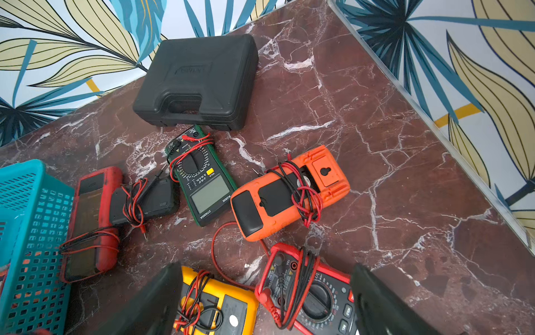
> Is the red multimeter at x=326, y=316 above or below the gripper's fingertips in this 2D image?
In the 2D image, the red multimeter at x=326, y=316 is below the gripper's fingertips.
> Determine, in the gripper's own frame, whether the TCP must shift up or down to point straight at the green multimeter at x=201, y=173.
To aim directly at the green multimeter at x=201, y=173, the end effector must shift, in its own frame, down.
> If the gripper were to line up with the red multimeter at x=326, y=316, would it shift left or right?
Pretty sure it's right.
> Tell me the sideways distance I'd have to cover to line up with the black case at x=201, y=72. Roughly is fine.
Roughly 13 centimetres left for the black case at x=201, y=72.
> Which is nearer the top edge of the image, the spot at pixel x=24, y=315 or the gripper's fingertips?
The gripper's fingertips are nearer the top of the image than the spot at pixel x=24, y=315.
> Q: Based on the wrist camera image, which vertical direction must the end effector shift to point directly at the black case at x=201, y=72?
Shift up.
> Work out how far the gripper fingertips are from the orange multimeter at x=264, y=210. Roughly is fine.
About 17 centimetres.
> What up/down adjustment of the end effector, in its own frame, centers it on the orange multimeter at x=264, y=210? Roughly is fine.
The gripper's vertical error to the orange multimeter at x=264, y=210, expressed in its own frame, is 8 centimetres down.
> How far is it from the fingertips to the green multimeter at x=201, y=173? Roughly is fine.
Estimated at 27 centimetres.
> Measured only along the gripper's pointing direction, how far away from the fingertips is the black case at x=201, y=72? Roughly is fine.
The black case at x=201, y=72 is 35 centimetres ahead.
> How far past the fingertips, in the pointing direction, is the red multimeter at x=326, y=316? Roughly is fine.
About 6 centimetres along the axis.
